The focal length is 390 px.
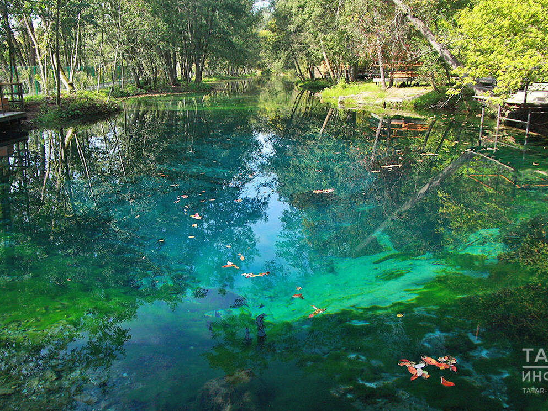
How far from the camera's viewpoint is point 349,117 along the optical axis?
21794mm

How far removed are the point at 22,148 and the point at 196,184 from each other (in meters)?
7.90

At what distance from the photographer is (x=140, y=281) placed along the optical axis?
5.27 meters

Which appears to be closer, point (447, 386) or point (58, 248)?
point (447, 386)

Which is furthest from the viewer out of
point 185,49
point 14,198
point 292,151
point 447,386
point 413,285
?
point 185,49

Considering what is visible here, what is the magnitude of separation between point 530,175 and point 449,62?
35.0 ft

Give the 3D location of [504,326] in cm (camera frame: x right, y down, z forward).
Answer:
(249, 131, 418)

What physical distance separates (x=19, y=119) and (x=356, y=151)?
14882mm

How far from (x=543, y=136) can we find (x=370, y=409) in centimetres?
1512

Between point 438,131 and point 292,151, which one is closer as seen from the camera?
point 292,151

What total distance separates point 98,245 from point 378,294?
4447mm

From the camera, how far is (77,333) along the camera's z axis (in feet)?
13.8

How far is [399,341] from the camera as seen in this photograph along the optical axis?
13.3ft

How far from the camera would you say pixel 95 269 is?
18.2 feet

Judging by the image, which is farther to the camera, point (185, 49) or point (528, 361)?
point (185, 49)

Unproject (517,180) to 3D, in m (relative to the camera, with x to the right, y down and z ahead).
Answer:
(5.92, -0.60, 9.39)

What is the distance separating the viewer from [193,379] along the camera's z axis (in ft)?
11.7

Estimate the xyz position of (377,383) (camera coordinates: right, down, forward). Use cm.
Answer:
(93, 161, 349)

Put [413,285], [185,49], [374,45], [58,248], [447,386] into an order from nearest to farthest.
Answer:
[447,386] → [413,285] → [58,248] → [374,45] → [185,49]

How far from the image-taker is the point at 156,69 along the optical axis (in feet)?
134

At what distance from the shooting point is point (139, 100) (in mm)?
31576

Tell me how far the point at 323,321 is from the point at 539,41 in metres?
10.0

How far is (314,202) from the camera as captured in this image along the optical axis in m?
8.39
